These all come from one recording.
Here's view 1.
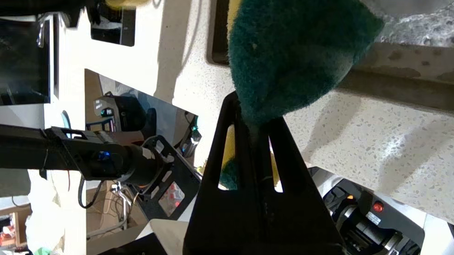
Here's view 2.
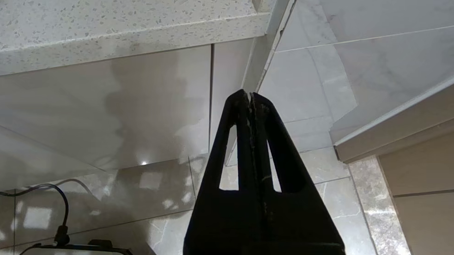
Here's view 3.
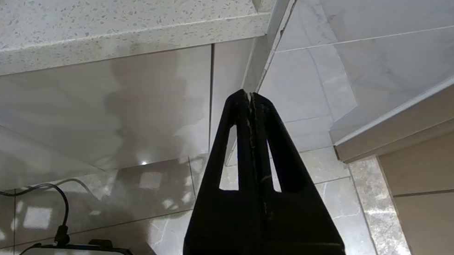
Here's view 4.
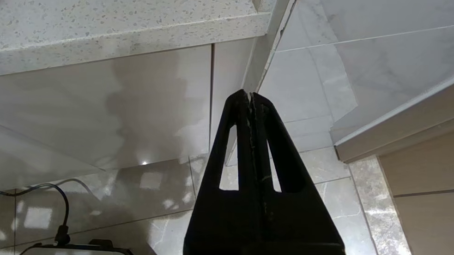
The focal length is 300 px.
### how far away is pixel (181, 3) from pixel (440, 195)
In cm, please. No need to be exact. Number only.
81

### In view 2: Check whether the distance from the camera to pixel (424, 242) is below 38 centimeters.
No

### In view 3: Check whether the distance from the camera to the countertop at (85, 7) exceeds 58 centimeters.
No

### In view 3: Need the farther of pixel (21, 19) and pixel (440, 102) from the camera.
pixel (440, 102)

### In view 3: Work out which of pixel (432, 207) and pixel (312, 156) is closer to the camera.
pixel (432, 207)

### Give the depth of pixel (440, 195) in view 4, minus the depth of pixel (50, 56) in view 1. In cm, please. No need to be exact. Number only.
-61

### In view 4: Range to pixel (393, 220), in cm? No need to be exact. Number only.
98

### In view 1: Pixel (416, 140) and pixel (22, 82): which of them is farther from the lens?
pixel (22, 82)

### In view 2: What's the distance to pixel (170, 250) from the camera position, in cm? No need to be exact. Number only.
92

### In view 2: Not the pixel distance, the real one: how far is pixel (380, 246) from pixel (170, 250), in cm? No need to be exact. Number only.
65

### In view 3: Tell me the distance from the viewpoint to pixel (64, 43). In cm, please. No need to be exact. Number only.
27

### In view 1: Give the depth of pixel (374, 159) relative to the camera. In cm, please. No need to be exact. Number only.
36

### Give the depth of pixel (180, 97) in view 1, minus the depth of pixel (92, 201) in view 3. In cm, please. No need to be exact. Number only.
-29

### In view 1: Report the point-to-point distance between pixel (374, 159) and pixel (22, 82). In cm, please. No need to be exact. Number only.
155

